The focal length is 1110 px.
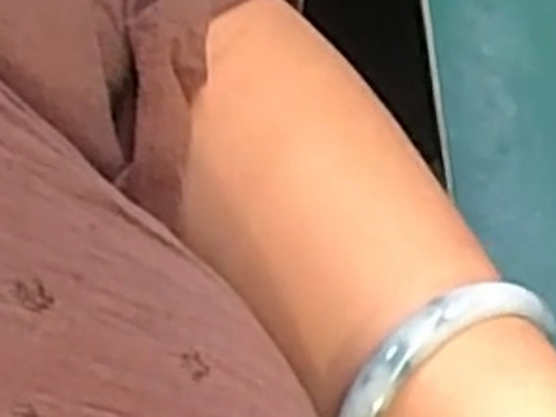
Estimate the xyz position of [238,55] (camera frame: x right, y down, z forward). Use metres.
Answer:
(-0.010, -0.041, 0.300)

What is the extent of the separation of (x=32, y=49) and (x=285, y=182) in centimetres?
7.3

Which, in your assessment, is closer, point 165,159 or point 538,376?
point 538,376

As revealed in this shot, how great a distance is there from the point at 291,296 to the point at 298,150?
0.039 meters

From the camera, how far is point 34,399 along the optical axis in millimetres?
184

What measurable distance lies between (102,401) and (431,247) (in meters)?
0.109

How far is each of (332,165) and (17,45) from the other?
0.279ft

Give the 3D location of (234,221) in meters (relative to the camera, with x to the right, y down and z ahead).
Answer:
(-0.011, 0.003, 0.282)

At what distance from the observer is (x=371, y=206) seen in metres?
0.279

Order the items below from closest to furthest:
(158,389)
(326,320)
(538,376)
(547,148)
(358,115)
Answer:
(158,389), (538,376), (326,320), (358,115), (547,148)

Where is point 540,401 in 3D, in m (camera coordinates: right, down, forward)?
(0.056, 0.041, 0.233)

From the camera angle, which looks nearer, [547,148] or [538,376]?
[538,376]

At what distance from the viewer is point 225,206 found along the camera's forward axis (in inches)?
11.17

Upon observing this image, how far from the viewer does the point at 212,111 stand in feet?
0.957

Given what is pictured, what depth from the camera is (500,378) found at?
23.7 centimetres

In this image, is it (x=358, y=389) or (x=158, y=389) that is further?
(x=358, y=389)

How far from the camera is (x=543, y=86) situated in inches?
14.94

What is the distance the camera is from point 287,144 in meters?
0.288

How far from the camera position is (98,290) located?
0.207 meters

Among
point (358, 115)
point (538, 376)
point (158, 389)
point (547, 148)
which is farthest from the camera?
point (547, 148)

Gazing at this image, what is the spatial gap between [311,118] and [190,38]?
39 millimetres

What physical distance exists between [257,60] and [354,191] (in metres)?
0.048

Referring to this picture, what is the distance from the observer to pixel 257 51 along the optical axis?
0.996 feet
